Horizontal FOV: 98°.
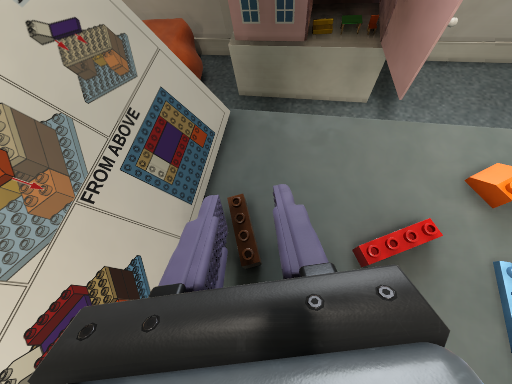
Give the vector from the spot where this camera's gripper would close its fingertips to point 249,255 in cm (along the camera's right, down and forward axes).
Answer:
(-0.1, 4.2, 3.1)

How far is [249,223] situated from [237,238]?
0.054 feet

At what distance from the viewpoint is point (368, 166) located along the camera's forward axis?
227mm

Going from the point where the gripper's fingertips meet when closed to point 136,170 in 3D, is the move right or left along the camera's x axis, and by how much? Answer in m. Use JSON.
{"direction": "left", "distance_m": 0.090}

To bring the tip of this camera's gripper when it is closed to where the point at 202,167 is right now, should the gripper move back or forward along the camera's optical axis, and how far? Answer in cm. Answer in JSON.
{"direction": "forward", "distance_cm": 7.6}

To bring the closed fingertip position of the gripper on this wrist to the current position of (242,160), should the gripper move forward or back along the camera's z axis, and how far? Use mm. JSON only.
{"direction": "forward", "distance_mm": 93}

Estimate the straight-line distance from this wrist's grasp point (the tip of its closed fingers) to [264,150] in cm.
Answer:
11.2

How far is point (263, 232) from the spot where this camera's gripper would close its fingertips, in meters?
0.065

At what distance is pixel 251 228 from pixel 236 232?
13 mm

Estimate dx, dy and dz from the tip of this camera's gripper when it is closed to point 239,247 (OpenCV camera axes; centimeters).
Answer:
(-0.9, 3.6, 3.5)

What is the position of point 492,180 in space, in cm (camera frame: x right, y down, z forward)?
(20.3, -1.0, 19.2)

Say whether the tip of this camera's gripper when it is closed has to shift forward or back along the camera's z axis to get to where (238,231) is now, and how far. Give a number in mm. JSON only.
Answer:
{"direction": "forward", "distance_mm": 41}

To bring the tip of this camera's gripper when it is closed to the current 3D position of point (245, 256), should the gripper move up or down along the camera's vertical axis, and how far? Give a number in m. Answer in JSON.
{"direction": "down", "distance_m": 0.042}

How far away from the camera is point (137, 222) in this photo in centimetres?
17.3

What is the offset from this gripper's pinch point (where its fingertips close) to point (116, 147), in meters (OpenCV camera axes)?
(-0.099, -0.044, 0.013)

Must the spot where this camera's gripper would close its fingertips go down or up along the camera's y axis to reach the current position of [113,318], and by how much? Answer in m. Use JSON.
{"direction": "down", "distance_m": 0.024}

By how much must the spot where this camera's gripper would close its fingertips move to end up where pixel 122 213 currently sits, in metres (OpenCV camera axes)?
(-0.094, 0.005, 0.012)

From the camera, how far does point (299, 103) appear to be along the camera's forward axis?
1.263 meters

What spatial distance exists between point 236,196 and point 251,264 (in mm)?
62

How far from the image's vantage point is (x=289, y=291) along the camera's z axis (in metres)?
0.061
